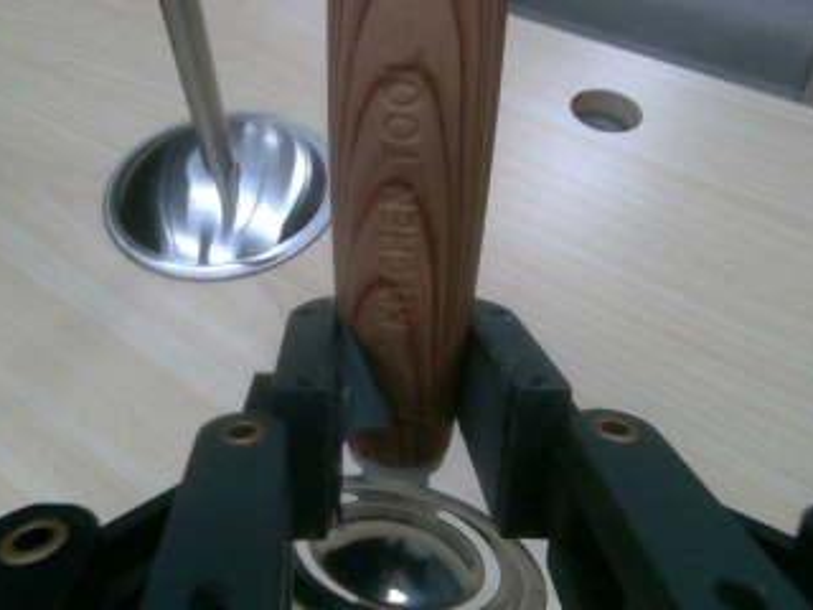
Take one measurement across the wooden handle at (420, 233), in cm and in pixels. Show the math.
True span ≈ 2.3 cm
Endpoints: (334, 233), (481, 233)
Apparent span = 481 - 334 = 147 px
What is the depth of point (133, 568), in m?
0.064
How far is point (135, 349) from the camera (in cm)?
28.3
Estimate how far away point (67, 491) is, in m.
0.243
